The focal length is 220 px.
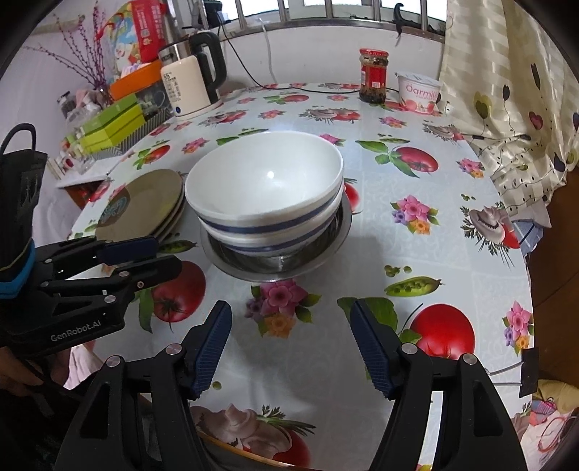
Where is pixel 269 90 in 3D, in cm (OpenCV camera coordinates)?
(-5.8, -46.1, 54.3)

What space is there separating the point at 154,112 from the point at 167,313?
2.322ft

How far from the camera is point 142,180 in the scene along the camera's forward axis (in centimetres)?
27.4

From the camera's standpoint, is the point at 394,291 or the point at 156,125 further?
the point at 156,125

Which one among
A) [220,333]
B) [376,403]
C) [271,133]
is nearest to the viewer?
[220,333]

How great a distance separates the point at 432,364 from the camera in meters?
0.061

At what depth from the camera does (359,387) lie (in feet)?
0.431

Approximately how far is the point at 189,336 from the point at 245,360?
0.281 feet

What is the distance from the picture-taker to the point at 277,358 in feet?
0.501

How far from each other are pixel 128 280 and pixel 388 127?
43.1cm

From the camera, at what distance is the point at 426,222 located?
8.08 inches

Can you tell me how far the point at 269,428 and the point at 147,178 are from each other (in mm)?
344

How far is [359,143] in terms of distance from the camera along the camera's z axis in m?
0.306

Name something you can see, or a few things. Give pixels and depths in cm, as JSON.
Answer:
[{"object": "steel dish", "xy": [328, 250], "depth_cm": 15.6}, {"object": "white bowls", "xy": [266, 194], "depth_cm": 18.5}]

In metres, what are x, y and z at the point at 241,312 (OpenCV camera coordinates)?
(-0.040, 0.055, 0.178)

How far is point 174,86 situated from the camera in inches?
16.16

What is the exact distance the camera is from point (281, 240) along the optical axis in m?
0.128

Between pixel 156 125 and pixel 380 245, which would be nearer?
pixel 380 245
